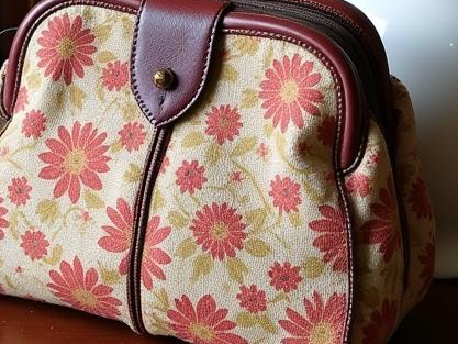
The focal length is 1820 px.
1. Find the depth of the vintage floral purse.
0.921 meters
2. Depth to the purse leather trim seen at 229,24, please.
0.920 meters
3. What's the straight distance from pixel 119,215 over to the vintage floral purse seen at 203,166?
0.054 meters
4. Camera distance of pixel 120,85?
0.945 meters
